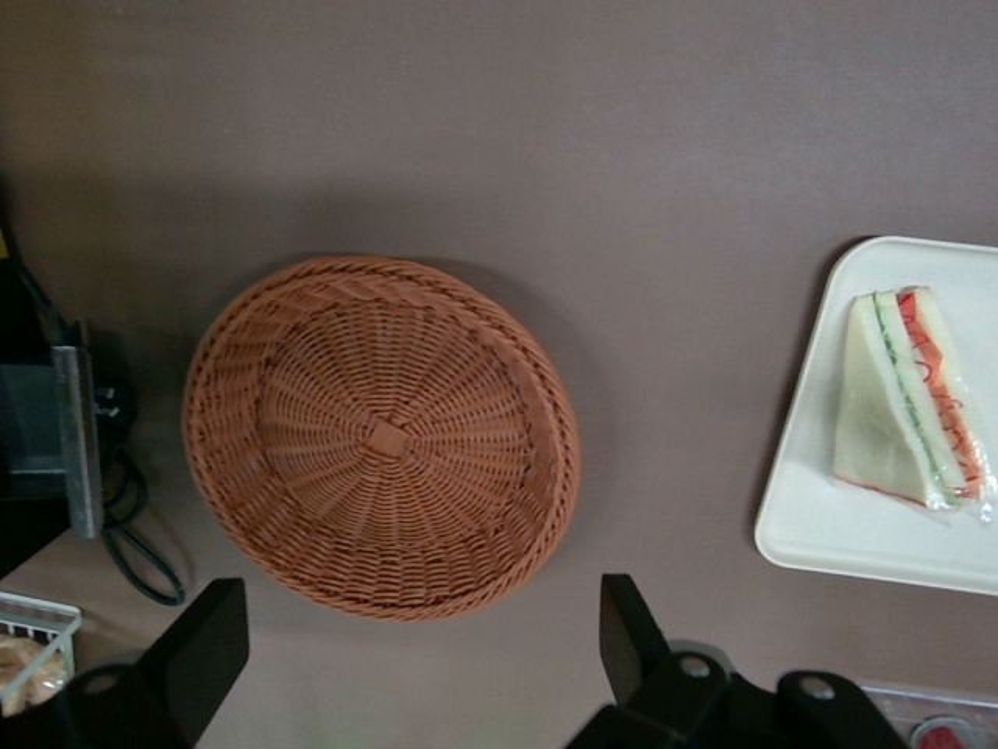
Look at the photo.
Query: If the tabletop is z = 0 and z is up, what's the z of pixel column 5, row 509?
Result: Around 0.078 meters
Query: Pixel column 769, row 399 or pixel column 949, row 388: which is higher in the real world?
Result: Pixel column 949, row 388
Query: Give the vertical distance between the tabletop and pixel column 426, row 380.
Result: Around 0.016 meters
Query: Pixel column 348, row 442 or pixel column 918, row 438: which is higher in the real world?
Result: Pixel column 918, row 438
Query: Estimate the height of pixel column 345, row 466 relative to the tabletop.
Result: Around 0.015 meters
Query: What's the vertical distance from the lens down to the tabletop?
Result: Around 0.434 meters
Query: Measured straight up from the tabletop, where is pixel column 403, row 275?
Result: Around 0.056 meters
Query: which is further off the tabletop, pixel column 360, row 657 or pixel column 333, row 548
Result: Pixel column 333, row 548
